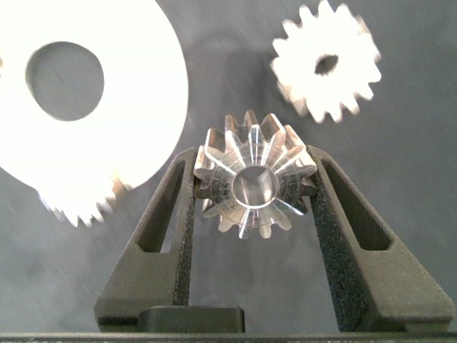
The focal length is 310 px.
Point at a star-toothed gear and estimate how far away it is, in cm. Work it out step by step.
Pixel: (253, 168)
Edge pixels: (196, 176), (314, 172)
Span in pixels = √((314 - 196)² + (176 - 172)²) = 118 px
Actual span ≈ 3.9 cm
Distance = focal length · actual span / span in pixels = 310 · 3.9 / 118 = 10.2 cm
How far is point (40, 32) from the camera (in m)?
0.169
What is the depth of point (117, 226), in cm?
21.0
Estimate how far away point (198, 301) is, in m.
0.227
